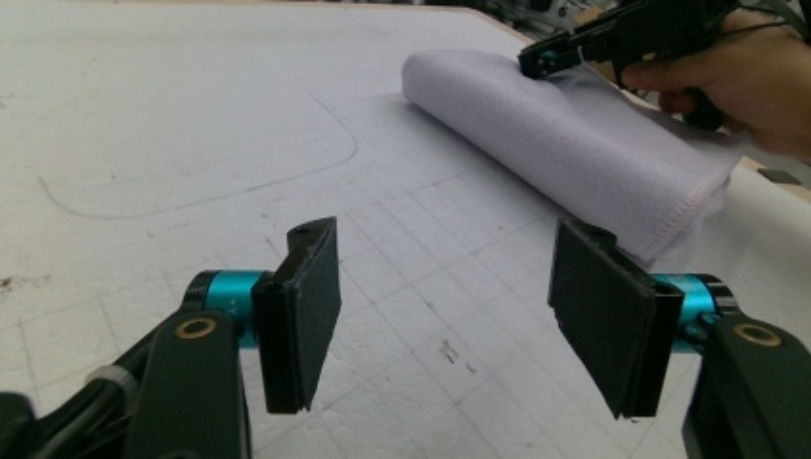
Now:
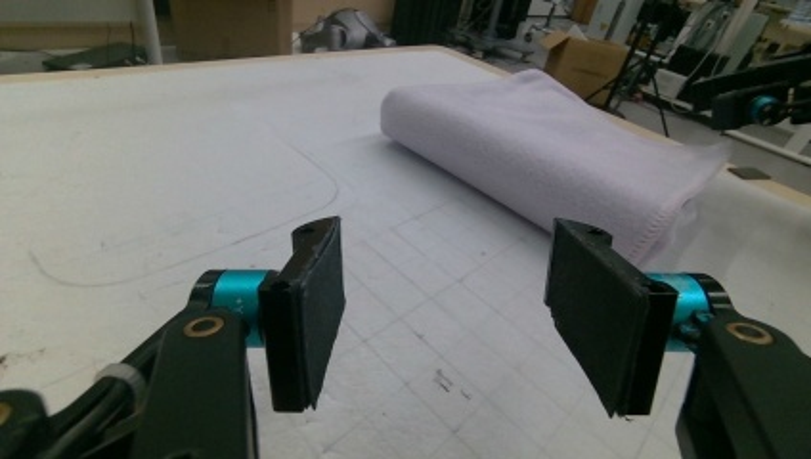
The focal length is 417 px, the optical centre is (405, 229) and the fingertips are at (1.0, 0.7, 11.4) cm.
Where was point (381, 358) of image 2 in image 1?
[388, 322]
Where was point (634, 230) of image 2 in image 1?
[656, 218]
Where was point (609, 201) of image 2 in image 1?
[632, 186]
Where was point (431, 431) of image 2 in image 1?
[433, 400]
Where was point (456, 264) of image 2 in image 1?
[471, 236]
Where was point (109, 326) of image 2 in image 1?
[116, 260]
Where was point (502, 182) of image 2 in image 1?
[525, 156]
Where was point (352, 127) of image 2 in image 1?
[376, 83]
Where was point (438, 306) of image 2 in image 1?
[450, 277]
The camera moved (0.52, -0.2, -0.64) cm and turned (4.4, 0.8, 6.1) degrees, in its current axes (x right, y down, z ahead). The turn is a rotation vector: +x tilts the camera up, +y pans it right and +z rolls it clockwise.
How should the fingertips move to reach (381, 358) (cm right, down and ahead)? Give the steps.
Match in image 1: (388, 322)
Lens distortion: small
Corrected for the turn = (388, 322) rotated by (-4.4, -0.8, -6.1) degrees = (394, 358)
Shift in x = 394 - 381 = 13 px
Pixels from centre = 394 - 405 = -11 px
Depth = (focal length * move right - pixels from centre * move ahead) / shift = (417 * 0.52 - (-11) * (-0.64)) / 13 = (216.84 - 7.04) / 13 = 209.8 / 13 = 16.1 cm
Right of the camera = (x - centre x) * depth / focal length = (381 - 405) * 16.1 / 417 = -0.9 cm
Down from the camera = (y - centre y) * depth / focal length = (358 - 229) * 16.1 / 417 = 5.0 cm
Offset = (right, down, depth) - fingertips = (-0.9, 5.0, 16.1) - (1.0, 0.7, 11.4) = (-1.9, 4.3, 4.7) cm
Would the fingertips close on that exact spot? no
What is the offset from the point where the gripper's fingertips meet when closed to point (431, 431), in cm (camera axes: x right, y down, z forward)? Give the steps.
Match in image 1: (433, 400)
Lens distortion: small
Corrected for the turn = (433, 400) rotated by (-4.4, -0.8, -6.1) degrees = (448, 435)
Shift in x = 448 - 431 = 17 px
Pixels from centre = 448 - 405 = 43 px
Depth = (focal length * move right - pixels from centre * move ahead) / shift = (417 * 0.52 - 43 * (-0.64)) / 17 = (216.84 - (-27.52)) / 17 = 244.36 / 17 = 14.4 cm
Right of the camera = (x - centre x) * depth / focal length = (431 - 405) * 14.4 / 417 = 0.9 cm
Down from the camera = (y - centre y) * depth / focal length = (431 - 229) * 14.4 / 417 = 7.0 cm
Offset = (right, down, depth) - fingertips = (0.9, 7.0, 14.4) - (1.0, 0.7, 11.4) = (-0.1, 6.3, 3.0) cm
Would the fingertips close on that exact spot? no
